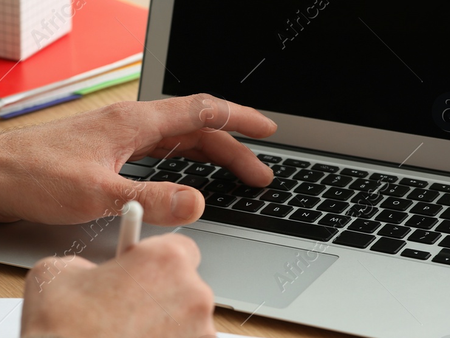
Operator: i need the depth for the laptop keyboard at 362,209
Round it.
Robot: 76 centimetres
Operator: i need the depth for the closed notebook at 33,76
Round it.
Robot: 97 centimetres
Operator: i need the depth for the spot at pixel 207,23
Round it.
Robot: 85 centimetres
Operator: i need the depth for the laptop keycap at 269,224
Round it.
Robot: 76 centimetres
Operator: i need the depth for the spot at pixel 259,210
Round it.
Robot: 78 centimetres
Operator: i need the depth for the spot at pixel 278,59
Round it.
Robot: 84 centimetres
